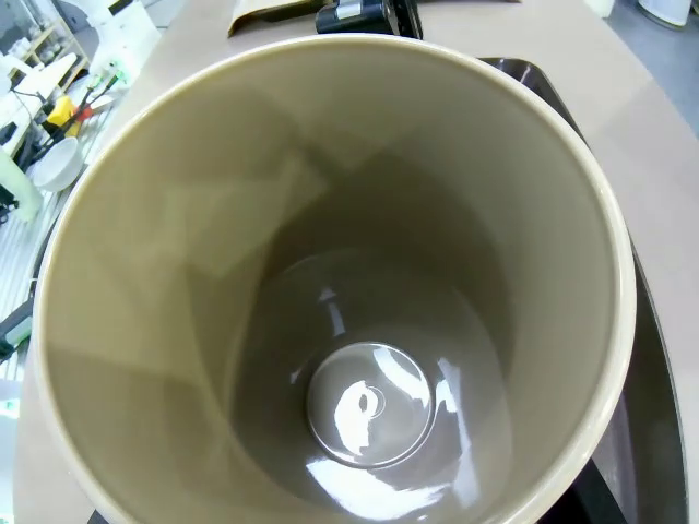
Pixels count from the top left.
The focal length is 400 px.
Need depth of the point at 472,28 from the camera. Approximately 33.6 centimetres
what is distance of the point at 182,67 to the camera Approximately 40.0 centimetres
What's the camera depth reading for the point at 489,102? Approximately 7.8 centimetres
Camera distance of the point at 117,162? Approximately 8.1 centimetres
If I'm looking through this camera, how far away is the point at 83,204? Approximately 7.5 centimetres
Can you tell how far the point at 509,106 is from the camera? Approximately 7.5 centimetres
